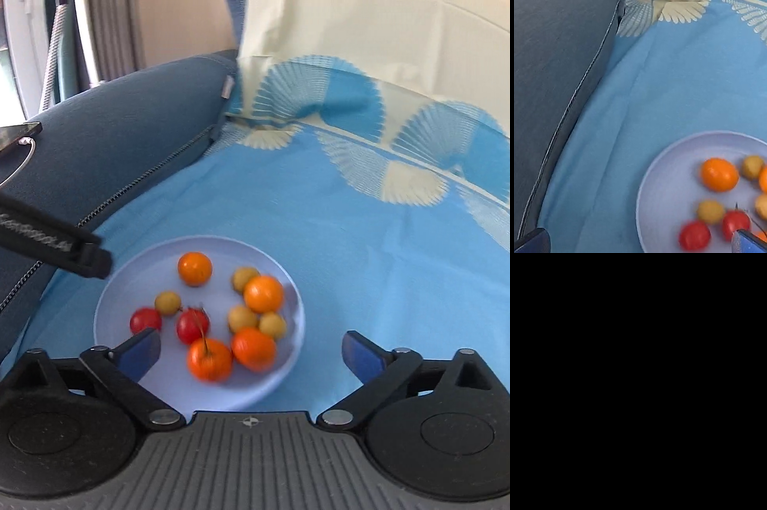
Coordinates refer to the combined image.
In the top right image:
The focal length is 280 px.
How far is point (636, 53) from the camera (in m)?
0.398
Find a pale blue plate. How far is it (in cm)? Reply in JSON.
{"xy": [669, 175], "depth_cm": 29.2}
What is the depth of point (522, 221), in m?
0.242
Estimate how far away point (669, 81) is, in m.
0.379
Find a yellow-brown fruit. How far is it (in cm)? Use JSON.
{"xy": [710, 211], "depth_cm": 27.0}
